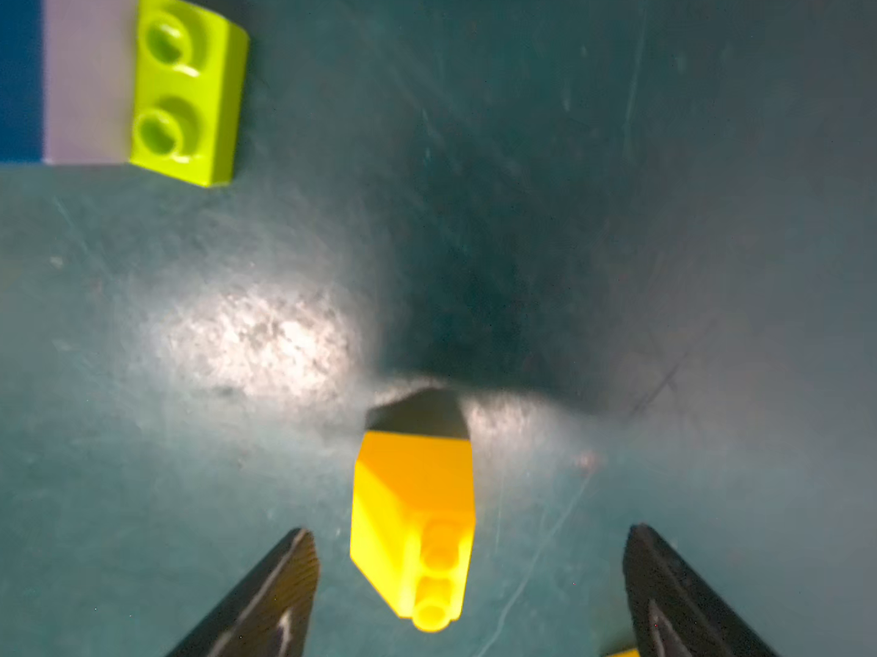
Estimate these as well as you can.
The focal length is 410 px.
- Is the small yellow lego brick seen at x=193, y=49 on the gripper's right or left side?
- left
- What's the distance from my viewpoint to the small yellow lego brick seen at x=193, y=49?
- 0.081 metres
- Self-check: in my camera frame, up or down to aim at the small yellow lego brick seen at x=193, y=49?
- up
